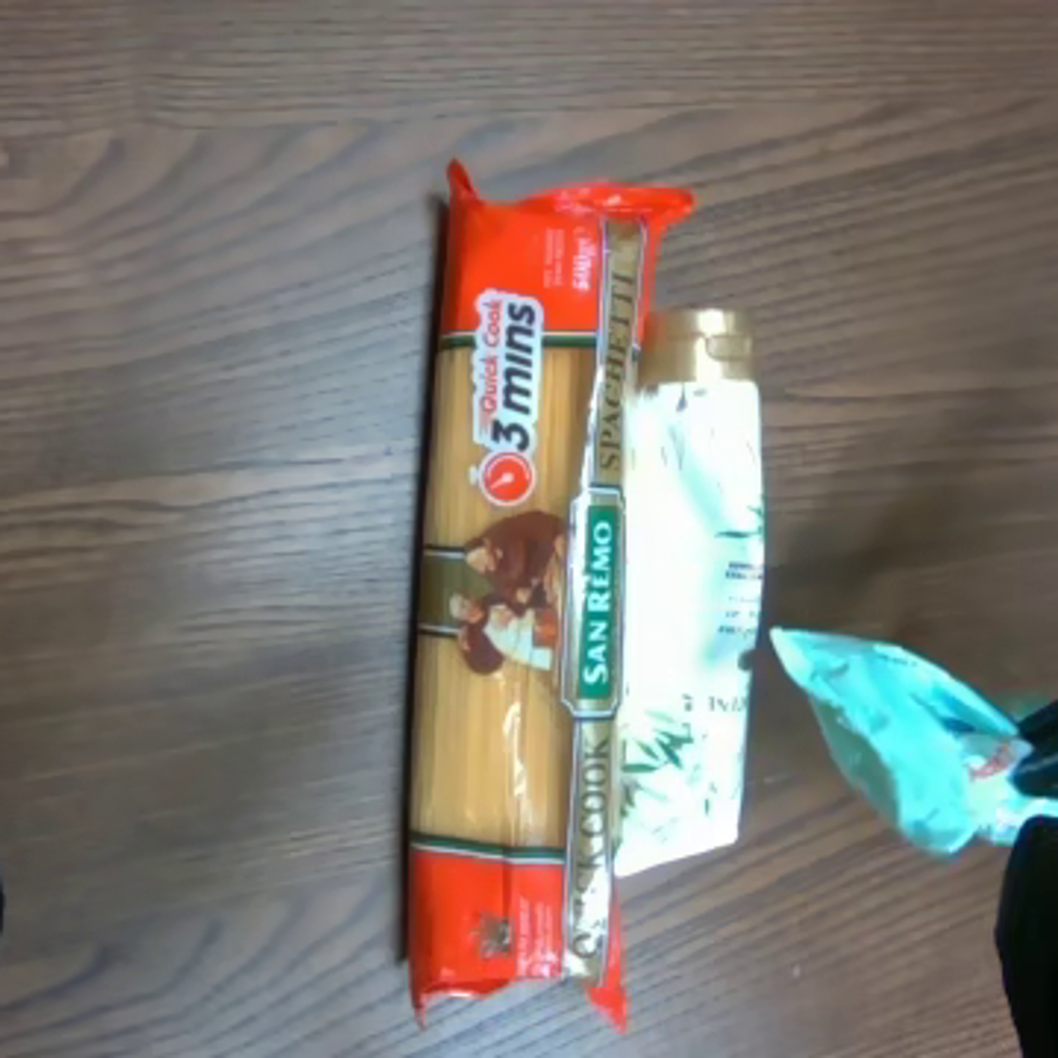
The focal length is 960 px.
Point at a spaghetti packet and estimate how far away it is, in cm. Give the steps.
Position in the image: (553, 251)
Edges: (505, 983), (569, 189)
Size in the image = sqrt((569 - 505)^2 + (983 - 189)^2) = 797 px
Actual size: about 28.4 cm
Depth = focal length * actual size / size in the image = 960 * 28.4 / 797 = 34.2 cm
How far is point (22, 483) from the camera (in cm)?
33.2
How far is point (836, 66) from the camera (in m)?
0.409
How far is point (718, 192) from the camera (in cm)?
39.6
